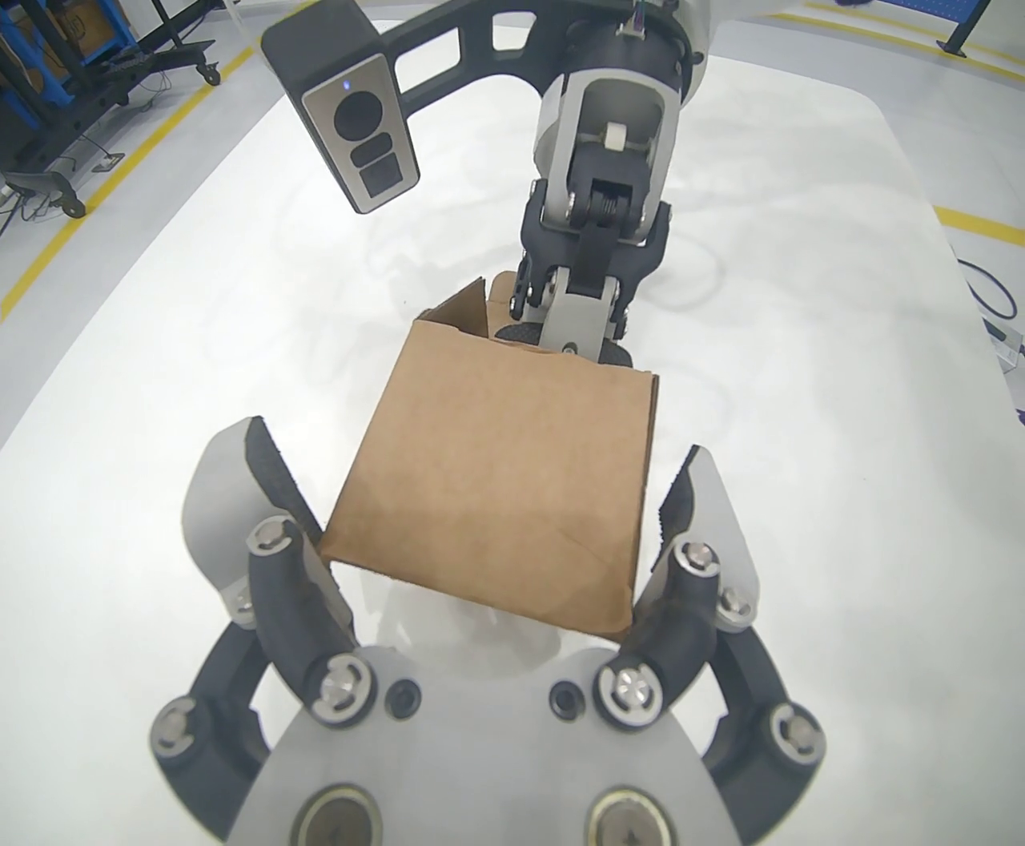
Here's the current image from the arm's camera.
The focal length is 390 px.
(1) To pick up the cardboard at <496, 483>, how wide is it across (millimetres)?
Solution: 82 mm.
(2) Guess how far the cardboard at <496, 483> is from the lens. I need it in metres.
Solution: 0.108 m.
